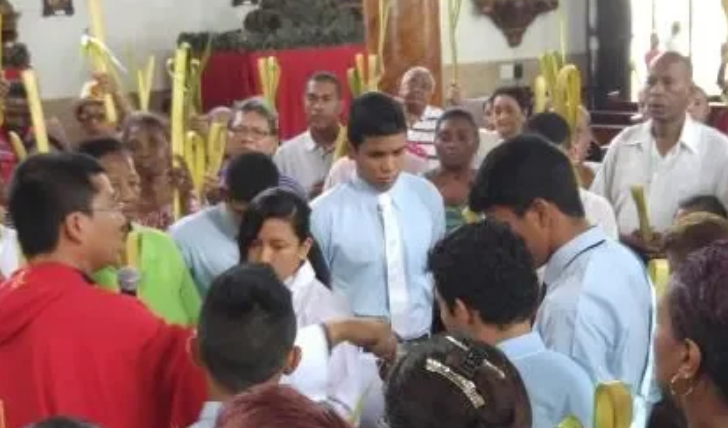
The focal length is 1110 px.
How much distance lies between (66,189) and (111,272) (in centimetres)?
66

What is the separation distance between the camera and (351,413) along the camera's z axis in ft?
7.87

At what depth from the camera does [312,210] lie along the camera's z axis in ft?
12.5

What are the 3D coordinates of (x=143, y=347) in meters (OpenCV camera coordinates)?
(-0.48, 0.29, 2.40)

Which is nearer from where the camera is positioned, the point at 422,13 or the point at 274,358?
the point at 274,358

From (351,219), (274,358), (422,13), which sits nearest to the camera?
(274,358)

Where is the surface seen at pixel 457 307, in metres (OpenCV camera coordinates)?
(0.18, 0.19, 2.19)

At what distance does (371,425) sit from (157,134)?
201 centimetres

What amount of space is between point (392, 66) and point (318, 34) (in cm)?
358

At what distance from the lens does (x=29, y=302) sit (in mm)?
2399

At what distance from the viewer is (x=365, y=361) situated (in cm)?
269

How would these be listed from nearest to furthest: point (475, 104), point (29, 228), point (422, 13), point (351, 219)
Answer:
point (29, 228) < point (351, 219) < point (422, 13) < point (475, 104)

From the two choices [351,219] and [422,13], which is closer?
[351,219]

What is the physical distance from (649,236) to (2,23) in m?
6.89

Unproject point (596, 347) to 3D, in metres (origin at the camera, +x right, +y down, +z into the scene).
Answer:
(0.52, 0.30, 2.49)

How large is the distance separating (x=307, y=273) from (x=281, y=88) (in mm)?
7053

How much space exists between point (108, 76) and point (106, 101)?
12 centimetres

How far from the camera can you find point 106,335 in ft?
7.79

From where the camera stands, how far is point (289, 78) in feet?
33.2

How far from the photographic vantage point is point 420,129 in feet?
19.0

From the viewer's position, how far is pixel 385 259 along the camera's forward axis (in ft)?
12.2

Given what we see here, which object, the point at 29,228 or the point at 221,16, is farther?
the point at 221,16

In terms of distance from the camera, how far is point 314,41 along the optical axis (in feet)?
33.9
